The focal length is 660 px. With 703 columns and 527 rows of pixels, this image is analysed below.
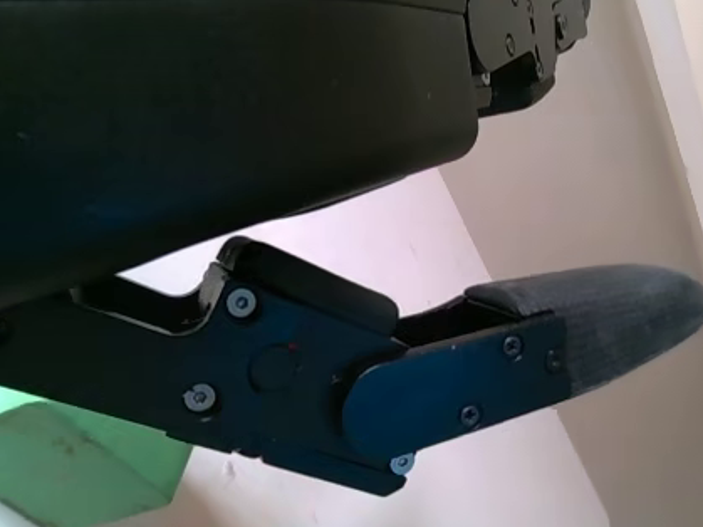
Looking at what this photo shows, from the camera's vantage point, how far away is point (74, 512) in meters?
0.188

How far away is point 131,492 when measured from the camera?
0.594 ft

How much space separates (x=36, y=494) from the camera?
18.4 centimetres

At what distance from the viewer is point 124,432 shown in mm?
173

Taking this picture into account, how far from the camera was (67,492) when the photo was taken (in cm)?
18.3

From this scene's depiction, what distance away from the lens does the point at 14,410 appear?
0.544 ft

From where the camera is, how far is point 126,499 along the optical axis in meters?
0.183
